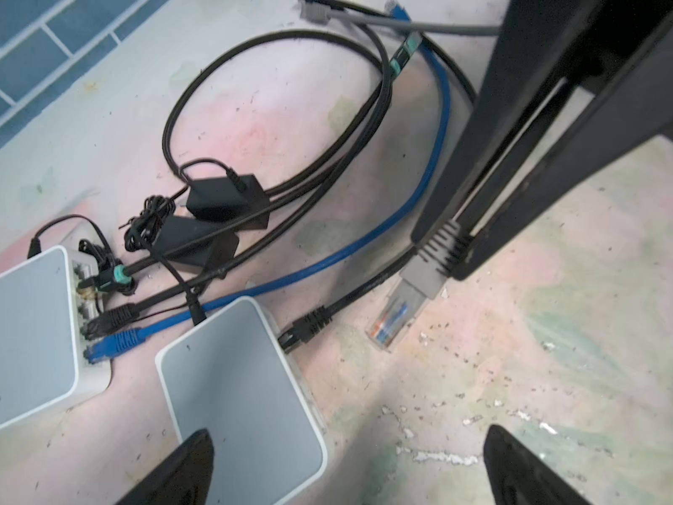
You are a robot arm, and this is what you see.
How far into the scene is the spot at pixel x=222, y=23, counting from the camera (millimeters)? 394mm
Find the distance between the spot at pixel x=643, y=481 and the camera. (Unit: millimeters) 122mm
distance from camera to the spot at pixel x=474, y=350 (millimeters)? 163mm
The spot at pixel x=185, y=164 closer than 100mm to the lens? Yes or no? No
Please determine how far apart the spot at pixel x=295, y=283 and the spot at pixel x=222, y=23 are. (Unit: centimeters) 36.9cm
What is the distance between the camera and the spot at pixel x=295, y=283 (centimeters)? 20.7cm
